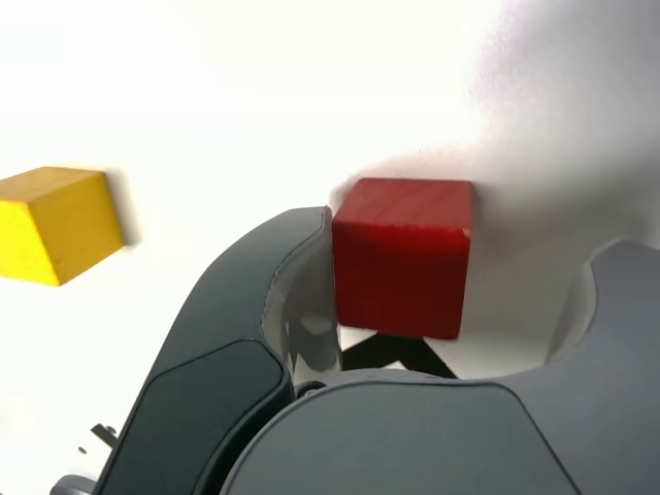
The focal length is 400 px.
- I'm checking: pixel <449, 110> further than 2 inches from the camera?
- yes
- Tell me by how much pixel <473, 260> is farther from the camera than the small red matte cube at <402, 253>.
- 1.7 inches
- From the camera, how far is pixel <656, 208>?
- 5.0 inches
